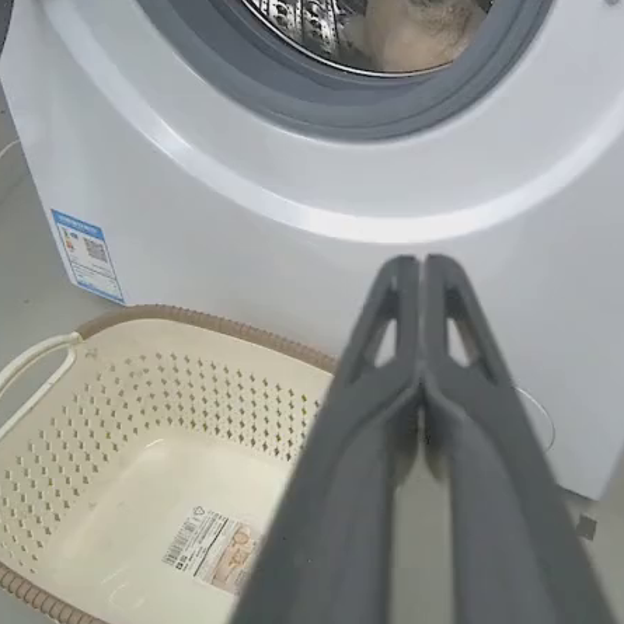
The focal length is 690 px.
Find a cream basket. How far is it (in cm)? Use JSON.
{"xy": [105, 504], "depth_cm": 61.3}
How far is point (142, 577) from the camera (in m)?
0.56
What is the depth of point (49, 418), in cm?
55.7
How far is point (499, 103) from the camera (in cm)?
44.4
